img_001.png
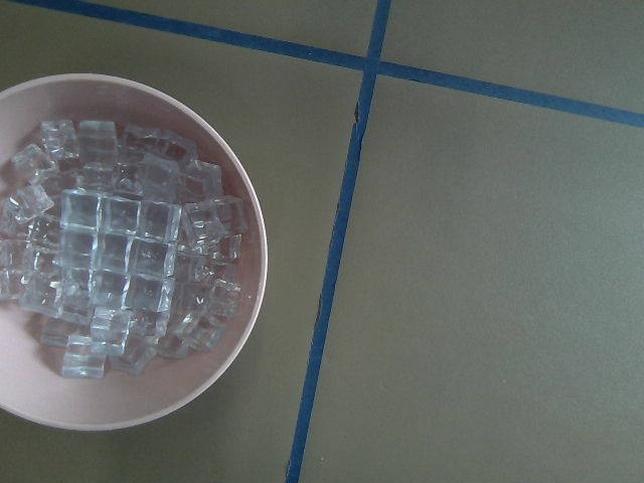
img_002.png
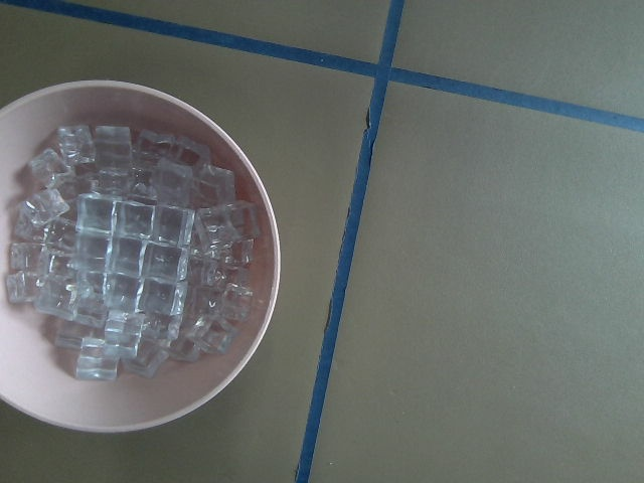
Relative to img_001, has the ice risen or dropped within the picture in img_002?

risen

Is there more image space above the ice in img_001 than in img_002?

yes

